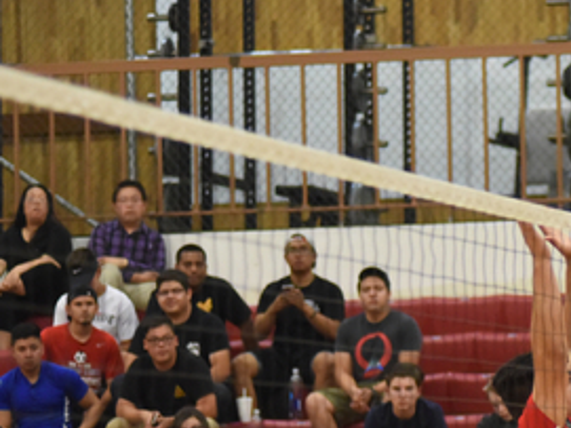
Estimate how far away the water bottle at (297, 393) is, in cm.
2140.6
